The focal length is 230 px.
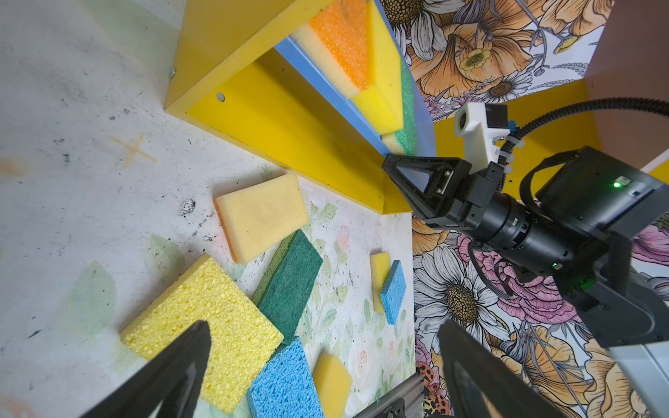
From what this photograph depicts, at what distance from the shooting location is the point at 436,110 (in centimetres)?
76.0

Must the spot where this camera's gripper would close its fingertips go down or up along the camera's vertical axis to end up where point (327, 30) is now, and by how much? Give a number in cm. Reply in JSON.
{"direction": "up", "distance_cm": 14.8}

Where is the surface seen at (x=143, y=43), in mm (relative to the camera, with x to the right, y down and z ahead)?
(-161, -130, 207)

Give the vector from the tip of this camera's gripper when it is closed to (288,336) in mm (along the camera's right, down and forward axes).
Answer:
(-45, 105, 194)

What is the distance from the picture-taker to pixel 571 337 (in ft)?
1.975

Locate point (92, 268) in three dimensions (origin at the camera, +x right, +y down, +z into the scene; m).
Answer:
(-0.165, 0.044, 0.165)

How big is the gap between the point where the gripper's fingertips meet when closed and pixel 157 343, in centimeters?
16.0

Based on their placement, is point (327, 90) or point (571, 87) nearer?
point (327, 90)

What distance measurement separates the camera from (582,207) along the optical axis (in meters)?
0.210

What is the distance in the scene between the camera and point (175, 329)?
0.612 ft

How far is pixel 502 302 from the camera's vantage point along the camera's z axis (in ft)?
2.285

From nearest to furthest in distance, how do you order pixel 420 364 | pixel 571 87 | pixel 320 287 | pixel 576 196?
pixel 576 196
pixel 320 287
pixel 571 87
pixel 420 364

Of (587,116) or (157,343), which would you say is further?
(587,116)

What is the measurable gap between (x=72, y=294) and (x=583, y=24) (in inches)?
35.24

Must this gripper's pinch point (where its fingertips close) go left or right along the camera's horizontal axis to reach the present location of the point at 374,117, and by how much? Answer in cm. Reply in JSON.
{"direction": "right", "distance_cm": 4.6}

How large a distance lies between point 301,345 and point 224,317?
0.128 meters

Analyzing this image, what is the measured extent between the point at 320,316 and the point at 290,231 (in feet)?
0.485

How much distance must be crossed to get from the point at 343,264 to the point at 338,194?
123mm

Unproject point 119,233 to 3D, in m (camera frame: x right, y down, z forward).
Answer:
(-0.158, 0.023, 0.179)

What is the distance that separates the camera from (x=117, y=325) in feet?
0.569

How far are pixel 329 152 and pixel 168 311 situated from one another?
310 mm

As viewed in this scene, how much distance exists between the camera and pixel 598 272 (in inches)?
8.46

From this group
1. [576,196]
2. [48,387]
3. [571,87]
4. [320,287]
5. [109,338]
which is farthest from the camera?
[571,87]

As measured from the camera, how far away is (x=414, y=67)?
0.628 m

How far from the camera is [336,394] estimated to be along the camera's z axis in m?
0.337

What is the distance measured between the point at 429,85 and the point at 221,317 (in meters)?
0.729

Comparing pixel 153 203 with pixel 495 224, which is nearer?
pixel 153 203
